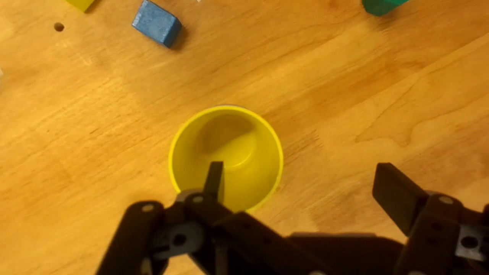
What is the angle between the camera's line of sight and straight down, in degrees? 8
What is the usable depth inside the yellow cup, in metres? 0.100
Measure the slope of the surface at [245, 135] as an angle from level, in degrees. 3
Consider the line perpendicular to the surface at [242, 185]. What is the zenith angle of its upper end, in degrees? 85
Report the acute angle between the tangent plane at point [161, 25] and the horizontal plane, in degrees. 0
